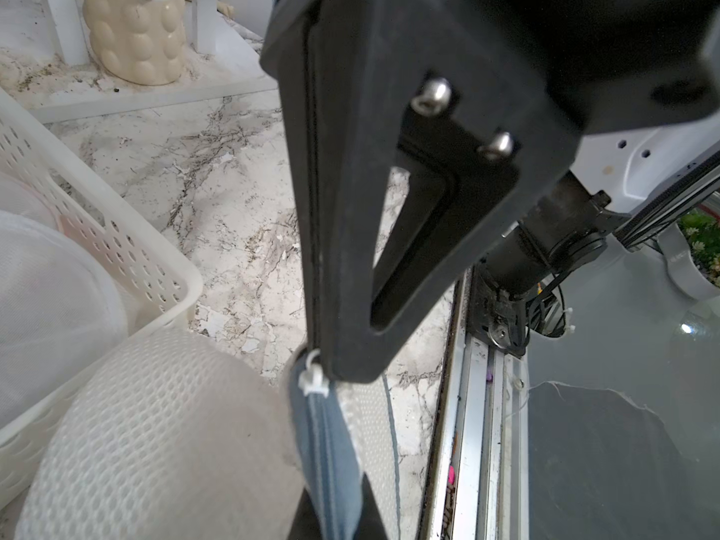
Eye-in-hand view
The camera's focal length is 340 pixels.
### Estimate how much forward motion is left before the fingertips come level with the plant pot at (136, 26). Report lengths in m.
0.359 metres

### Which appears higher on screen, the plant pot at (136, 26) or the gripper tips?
the plant pot at (136, 26)

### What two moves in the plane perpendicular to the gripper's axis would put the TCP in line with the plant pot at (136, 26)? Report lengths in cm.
19.9 centimetres left; 16.3 centimetres up

